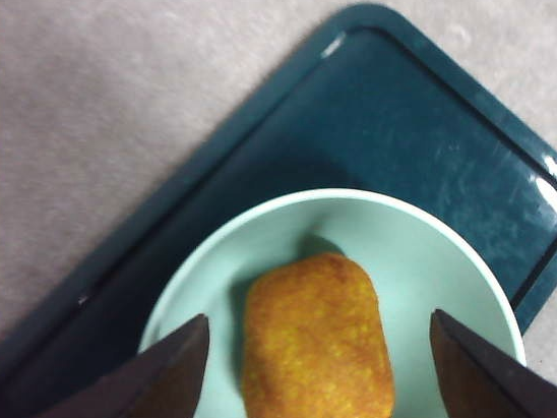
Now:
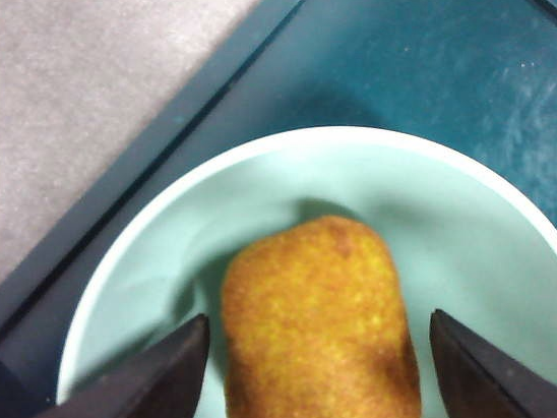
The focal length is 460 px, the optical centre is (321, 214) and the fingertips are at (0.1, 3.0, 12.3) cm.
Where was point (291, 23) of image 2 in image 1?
[278, 111]
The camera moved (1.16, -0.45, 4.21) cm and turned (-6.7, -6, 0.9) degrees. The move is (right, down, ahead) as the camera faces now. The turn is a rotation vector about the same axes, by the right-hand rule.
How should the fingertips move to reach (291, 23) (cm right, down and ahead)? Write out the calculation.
Match in image 1: (278, 111)
Lens distortion: small
Without the rotation = (278, 111) rotated by (6.7, 6, -0.9) degrees = (324, 54)
Parallax in x = 324 - 291 = 33 px
Pixels from centre = 324 - 321 = 3 px
Depth = (focal length * move right - pixels from centre * move ahead) / parallax = (460 * 1.16 - 3 * 4.21) / 33 = (533.6 - 12.63) / 33 = 520.97 / 33 = 15.8 cm
Right of the camera = (x - centre x) * depth / focal length = (291 - 321) * 15.8 / 460 = -1.0 cm
Down from the camera = (y - centre y) * depth / focal length = (23 - 214) * 15.8 / 460 = -6.6 cm
From the fingertips = (right, down, depth) - fingertips = (-1.0, -6.6, 15.8) - (0.1, 3.0, 12.3) = (-1.1, -9.6, 3.5) cm
Would the fingertips close on that exact spot? no
